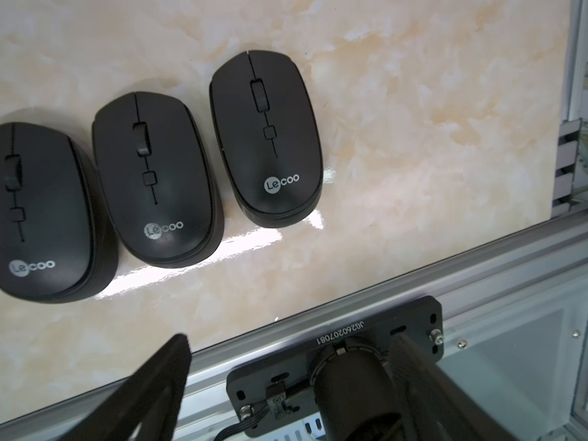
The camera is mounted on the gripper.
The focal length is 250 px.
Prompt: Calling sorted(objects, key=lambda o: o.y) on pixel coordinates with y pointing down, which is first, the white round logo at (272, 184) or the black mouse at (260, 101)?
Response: the black mouse

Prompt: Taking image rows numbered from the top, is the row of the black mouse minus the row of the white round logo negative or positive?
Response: negative

